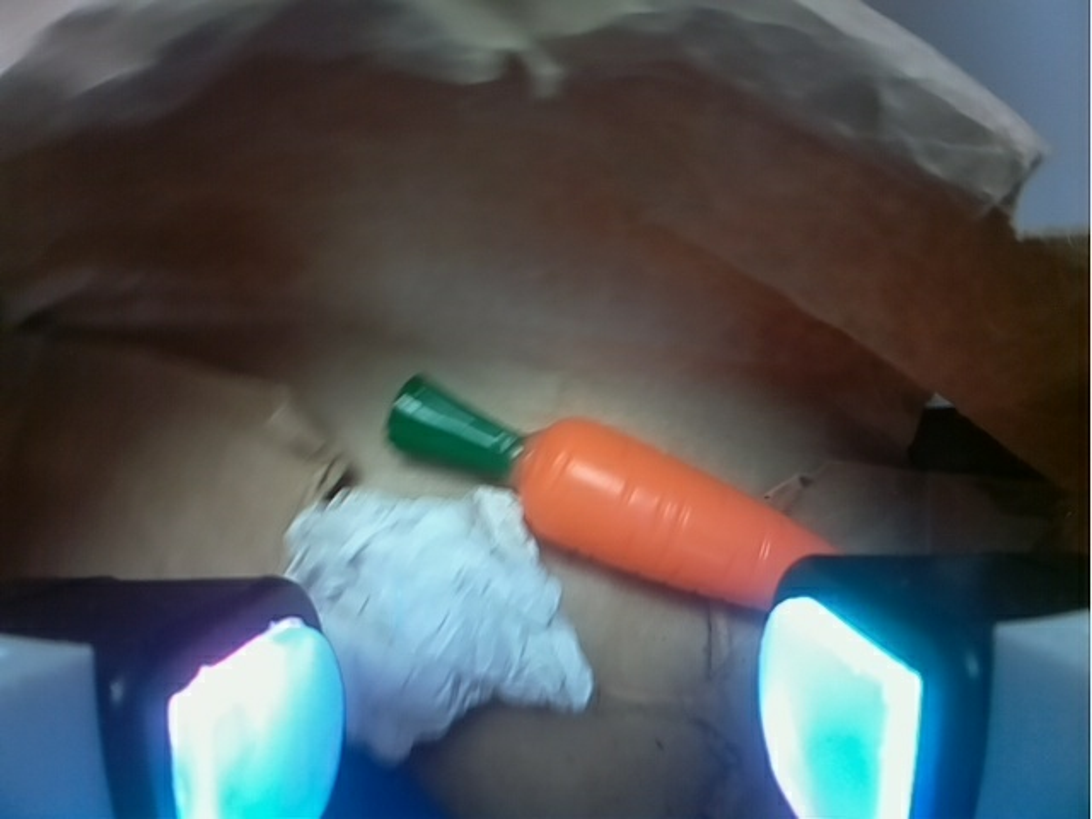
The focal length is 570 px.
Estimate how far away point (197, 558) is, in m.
0.133
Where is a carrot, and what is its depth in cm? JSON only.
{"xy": [604, 495], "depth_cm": 11.8}
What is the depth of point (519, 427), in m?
0.143
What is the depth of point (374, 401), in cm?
14.5
